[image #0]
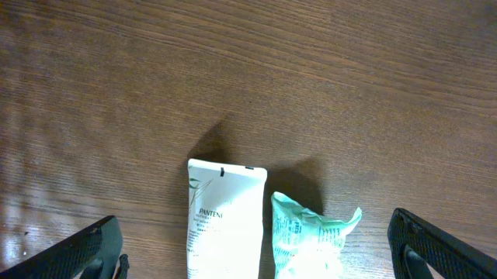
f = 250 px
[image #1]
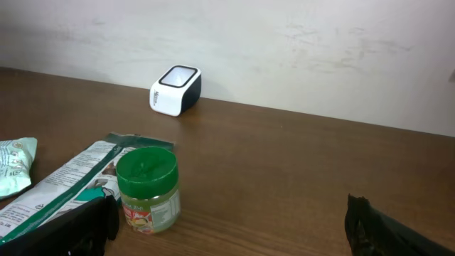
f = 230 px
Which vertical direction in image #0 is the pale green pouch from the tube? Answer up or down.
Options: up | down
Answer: down
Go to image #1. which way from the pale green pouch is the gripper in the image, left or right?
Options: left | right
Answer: right
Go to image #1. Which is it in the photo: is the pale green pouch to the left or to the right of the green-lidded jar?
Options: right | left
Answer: left
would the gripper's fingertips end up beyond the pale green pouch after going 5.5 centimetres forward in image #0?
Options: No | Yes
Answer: No
